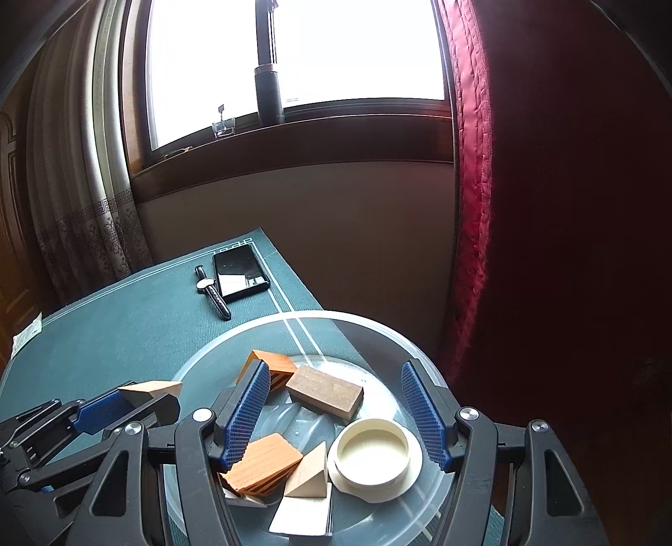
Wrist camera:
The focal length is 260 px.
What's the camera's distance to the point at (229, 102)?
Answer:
57 cm
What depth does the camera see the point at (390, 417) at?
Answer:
19 cm
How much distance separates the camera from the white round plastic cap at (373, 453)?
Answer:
15 cm
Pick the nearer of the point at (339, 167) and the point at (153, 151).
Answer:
The point at (339, 167)
